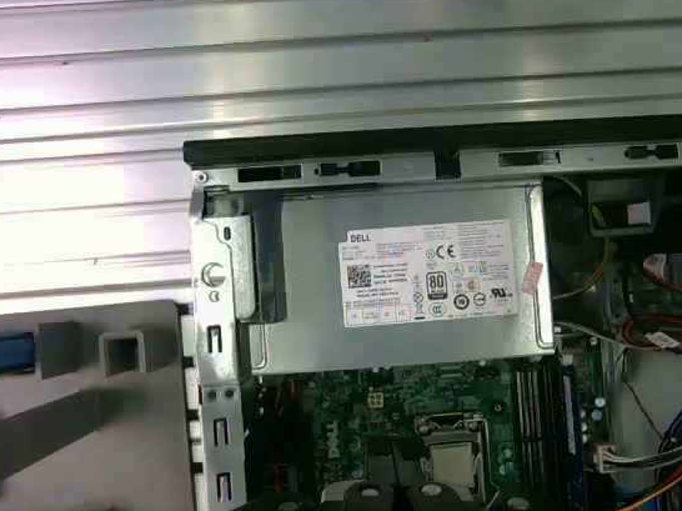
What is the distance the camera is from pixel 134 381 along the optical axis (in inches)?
14.53

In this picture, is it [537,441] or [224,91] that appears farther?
[224,91]

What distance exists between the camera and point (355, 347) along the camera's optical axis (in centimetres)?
21.7

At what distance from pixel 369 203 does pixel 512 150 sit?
0.066 meters

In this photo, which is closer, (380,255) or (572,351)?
(380,255)

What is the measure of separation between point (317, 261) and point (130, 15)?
301mm

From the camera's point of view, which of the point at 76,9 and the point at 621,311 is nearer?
the point at 621,311

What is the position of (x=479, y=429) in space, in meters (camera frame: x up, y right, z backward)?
(-0.125, 0.099, -0.348)

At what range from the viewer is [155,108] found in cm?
38.9

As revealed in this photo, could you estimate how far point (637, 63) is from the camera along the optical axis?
384 mm

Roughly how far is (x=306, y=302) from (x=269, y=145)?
69 millimetres

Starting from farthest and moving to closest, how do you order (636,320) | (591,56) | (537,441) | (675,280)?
(591,56)
(537,441)
(636,320)
(675,280)

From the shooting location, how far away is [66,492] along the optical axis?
361 mm

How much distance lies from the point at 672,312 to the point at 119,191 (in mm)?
398

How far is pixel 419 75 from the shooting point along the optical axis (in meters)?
0.386

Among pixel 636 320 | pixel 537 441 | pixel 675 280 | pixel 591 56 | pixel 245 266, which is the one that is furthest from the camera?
pixel 591 56

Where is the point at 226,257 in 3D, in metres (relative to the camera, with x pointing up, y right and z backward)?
(-0.001, -0.047, -0.208)

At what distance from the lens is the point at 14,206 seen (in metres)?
0.387

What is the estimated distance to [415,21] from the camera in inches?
15.32

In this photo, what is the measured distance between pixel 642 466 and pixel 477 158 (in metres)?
0.244

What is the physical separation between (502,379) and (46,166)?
1.246 feet

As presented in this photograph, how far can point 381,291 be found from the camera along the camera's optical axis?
218 mm

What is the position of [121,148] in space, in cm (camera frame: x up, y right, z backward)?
(8.2, -16.8, -38.8)
